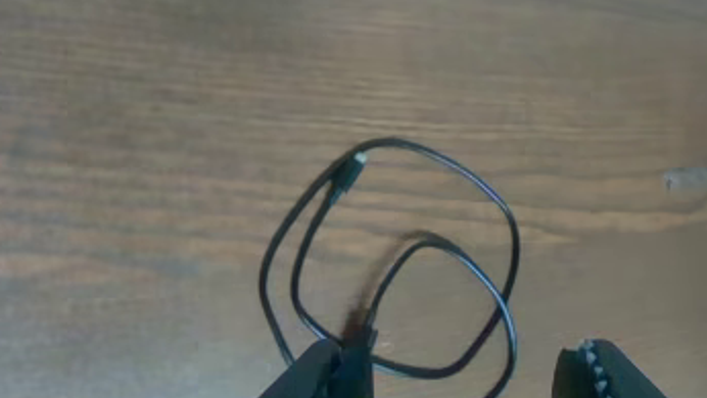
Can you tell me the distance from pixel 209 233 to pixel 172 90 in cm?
8.6

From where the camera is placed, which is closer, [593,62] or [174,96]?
[174,96]

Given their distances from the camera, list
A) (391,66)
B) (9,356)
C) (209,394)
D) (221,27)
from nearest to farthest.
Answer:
(9,356) → (209,394) → (221,27) → (391,66)

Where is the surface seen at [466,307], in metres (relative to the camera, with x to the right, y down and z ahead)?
(0.077, 0.072, 0.444)

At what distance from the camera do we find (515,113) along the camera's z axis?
1.582ft

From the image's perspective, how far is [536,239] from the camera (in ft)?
1.544

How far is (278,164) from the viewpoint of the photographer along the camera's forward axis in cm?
41.9

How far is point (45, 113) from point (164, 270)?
10.5cm

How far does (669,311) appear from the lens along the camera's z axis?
500 mm

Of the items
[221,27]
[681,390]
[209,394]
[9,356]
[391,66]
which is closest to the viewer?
[9,356]

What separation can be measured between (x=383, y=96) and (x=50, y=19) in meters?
0.198

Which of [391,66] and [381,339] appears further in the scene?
[391,66]

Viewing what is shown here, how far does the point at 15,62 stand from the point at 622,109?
1.384 ft

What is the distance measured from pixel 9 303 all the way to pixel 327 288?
16.3cm

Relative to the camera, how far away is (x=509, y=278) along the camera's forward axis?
0.458 meters

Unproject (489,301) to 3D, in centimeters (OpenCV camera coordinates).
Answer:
(9.3, 6.9, 45.0)

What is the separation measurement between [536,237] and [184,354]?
243mm

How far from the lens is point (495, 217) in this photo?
1.518 feet

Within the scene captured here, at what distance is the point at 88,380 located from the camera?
1.216ft

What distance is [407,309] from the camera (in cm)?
43.1

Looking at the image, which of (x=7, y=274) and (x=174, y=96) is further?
(x=174, y=96)

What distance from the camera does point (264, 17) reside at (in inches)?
16.97

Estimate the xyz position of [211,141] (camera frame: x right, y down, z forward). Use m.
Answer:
(-0.081, -0.034, 0.409)
